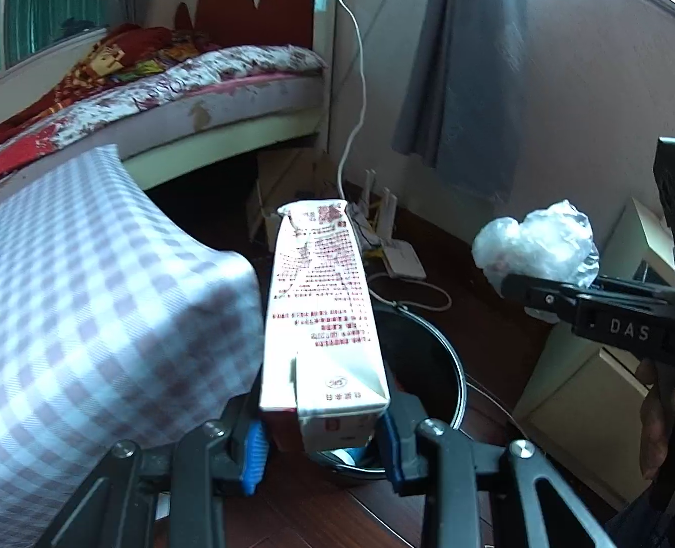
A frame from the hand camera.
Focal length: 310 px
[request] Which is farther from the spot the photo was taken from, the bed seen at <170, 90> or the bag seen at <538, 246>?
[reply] The bed.
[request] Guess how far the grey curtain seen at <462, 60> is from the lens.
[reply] Approximately 0.458 m.
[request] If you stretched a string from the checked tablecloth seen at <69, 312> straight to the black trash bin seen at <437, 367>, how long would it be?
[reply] Approximately 0.416 m.
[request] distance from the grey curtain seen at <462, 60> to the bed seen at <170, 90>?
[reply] Approximately 0.632 m.
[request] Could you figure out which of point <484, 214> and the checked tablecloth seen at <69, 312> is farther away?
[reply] Point <484, 214>.
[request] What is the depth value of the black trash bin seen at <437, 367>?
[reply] Approximately 0.397 m.
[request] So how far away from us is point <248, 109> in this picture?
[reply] Approximately 0.725 m.
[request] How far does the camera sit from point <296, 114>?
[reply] Approximately 0.857 m.
